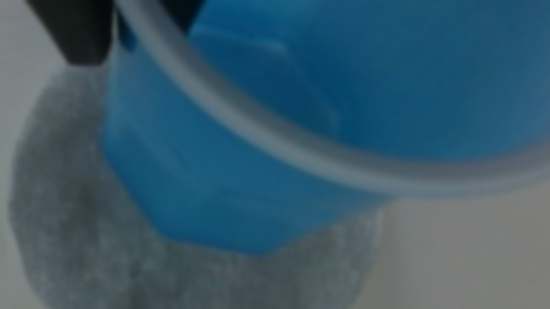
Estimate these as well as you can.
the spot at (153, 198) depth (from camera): 19.4cm
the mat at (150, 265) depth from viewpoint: 19.3cm
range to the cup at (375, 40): 17.5cm
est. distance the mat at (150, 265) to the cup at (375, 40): 7.1cm
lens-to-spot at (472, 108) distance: 17.4cm
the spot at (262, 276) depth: 19.7cm
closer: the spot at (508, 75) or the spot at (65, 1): the spot at (65, 1)
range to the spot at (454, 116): 17.5cm
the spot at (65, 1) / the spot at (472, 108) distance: 10.1cm
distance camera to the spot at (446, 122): 17.6cm
